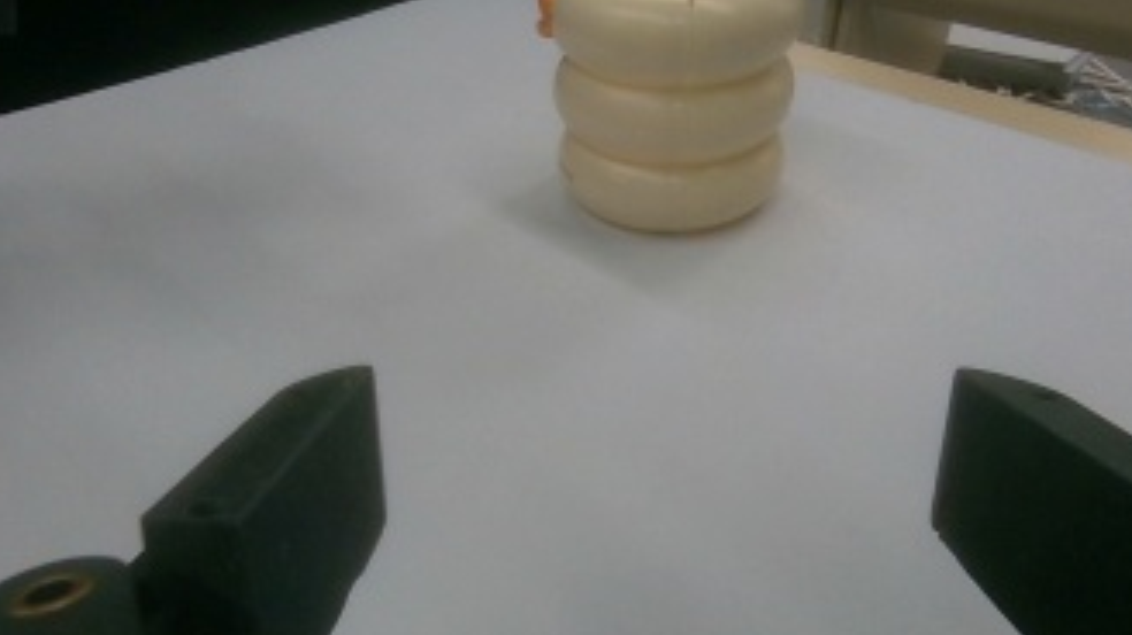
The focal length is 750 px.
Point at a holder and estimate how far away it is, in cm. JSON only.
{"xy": [678, 84], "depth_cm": 28.1}
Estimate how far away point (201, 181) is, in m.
0.382
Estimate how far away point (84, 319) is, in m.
0.297
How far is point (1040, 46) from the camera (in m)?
1.922
